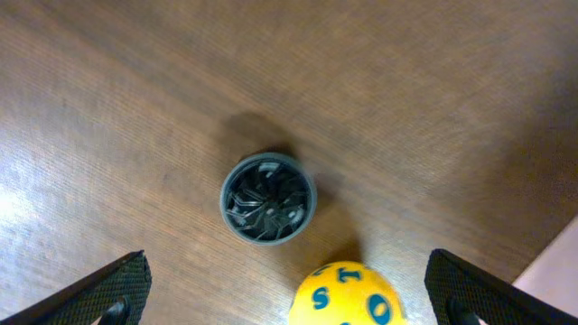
1. State the distance between the gripper fingertips and the yellow ball at [346, 296]. In centimeters, please. A rough figure will do.
7 cm
